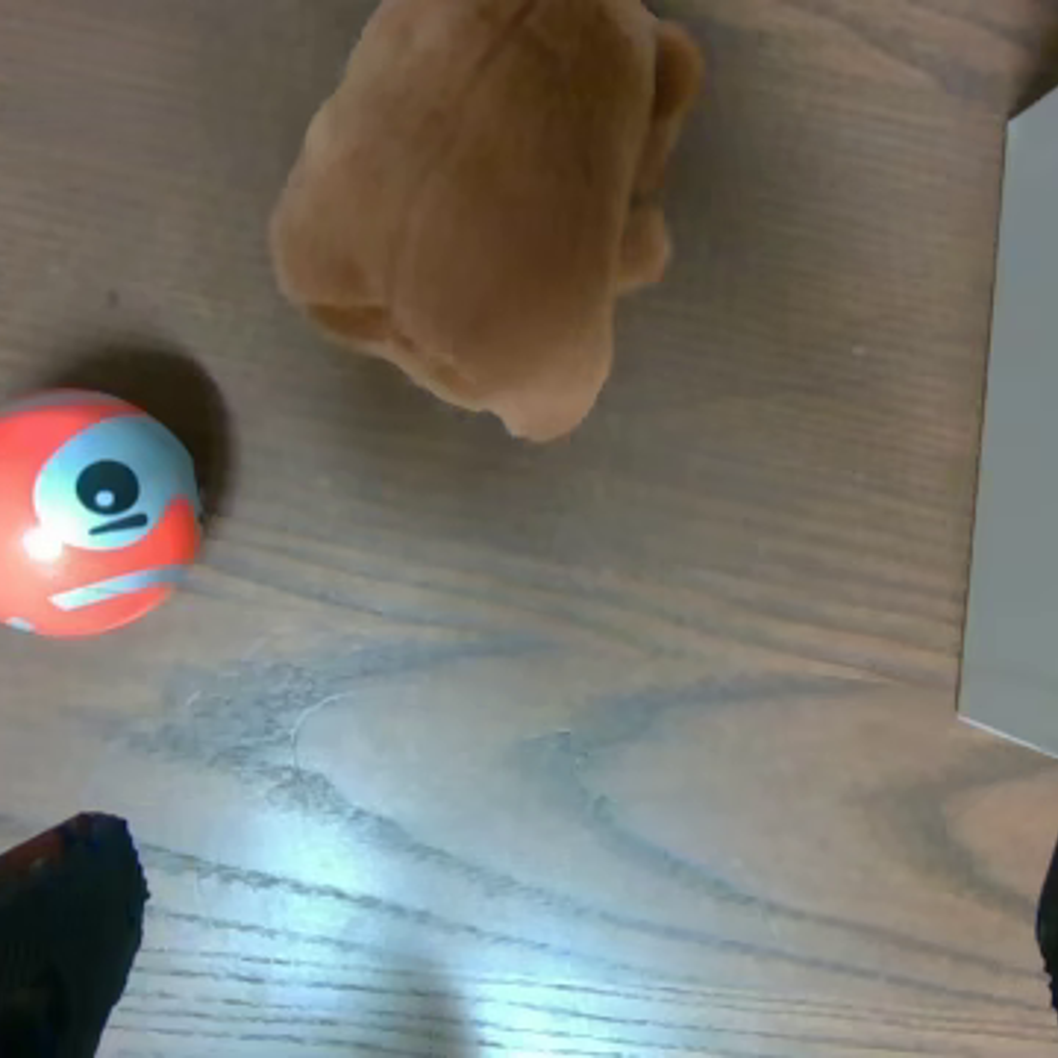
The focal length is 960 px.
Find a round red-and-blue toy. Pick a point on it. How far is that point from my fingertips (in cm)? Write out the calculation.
Where the fingertips would meet: pixel (572, 867), depth ≈ 9.5 cm
Round red-and-blue toy: pixel (63, 509), depth ≈ 20.7 cm
Ahead = object depth - fingertip depth = 20.7 - 9.5 = 11.2 cm
Right of the fingertips ≈ -11.2 cm
Down from the fingertips ≈ -3.8 cm
Straight-line distance = √(ahead² + right² + down²) = √(11.2² + (-11.2)² + (-3.8)²) = 16.3 cm
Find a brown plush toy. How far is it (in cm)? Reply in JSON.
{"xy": [468, 230], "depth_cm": 20.0}
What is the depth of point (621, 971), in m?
0.284
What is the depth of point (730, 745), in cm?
28.7
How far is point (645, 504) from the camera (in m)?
0.282
